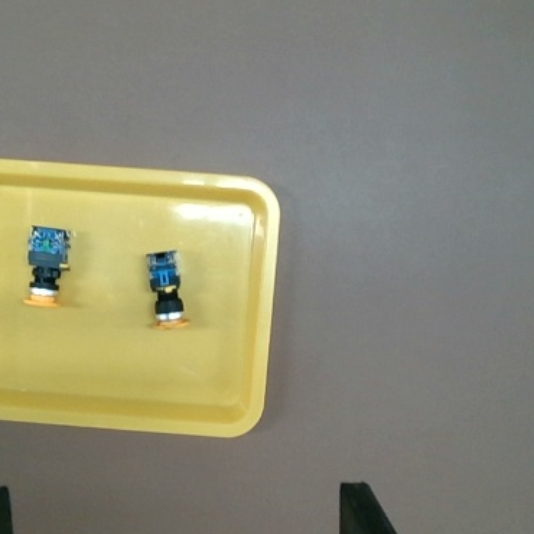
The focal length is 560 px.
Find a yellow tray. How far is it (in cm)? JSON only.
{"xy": [88, 361], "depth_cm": 59.3}
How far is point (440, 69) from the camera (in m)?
0.558
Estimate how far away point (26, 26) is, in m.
0.561
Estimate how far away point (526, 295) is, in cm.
57.7
